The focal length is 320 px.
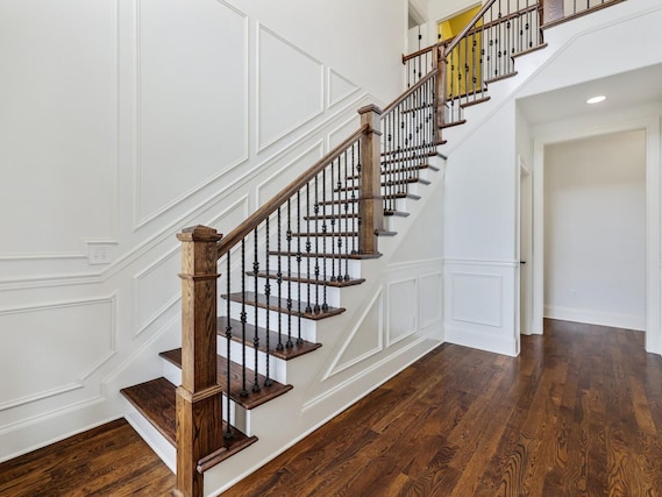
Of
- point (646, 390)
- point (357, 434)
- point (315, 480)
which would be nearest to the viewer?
point (315, 480)

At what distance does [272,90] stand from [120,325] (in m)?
2.39

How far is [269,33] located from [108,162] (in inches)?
76.8

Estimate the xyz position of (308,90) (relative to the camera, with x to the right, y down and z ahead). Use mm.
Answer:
(-240, -1693, 3443)

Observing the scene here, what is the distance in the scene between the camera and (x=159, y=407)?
1900 mm

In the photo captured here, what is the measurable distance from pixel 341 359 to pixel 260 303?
2.25ft

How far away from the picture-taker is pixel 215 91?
2.60 m

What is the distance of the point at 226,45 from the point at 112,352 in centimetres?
250

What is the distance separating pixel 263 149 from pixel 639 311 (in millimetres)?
4974

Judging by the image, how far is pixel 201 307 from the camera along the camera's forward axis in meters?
1.45

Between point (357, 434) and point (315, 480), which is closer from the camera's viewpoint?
point (315, 480)

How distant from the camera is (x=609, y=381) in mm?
2689

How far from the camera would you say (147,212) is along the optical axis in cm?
223

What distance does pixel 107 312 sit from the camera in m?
2.05

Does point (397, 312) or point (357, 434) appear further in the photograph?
point (397, 312)

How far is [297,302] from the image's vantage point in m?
2.33

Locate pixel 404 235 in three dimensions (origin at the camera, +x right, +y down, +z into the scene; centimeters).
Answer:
(65, -11, 290)

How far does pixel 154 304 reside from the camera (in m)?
2.26

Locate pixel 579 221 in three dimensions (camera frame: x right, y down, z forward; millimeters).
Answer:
(3494, -376, 4602)

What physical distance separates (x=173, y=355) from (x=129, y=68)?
199 cm

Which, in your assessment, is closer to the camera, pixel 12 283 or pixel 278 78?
pixel 12 283

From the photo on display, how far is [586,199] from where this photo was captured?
4540 mm

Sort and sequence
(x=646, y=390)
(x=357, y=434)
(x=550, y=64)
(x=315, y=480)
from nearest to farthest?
1. (x=315, y=480)
2. (x=357, y=434)
3. (x=646, y=390)
4. (x=550, y=64)
